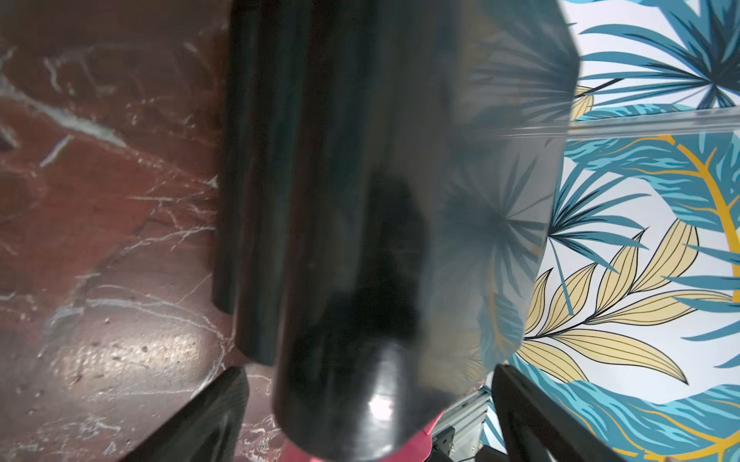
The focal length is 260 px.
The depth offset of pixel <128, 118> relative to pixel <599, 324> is -17.6 inches.
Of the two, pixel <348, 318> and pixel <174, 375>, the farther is pixel <174, 375>.
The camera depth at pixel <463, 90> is 3.6 inches.
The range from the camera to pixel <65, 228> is 6.2 inches.
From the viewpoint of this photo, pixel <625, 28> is 16.4 inches away.
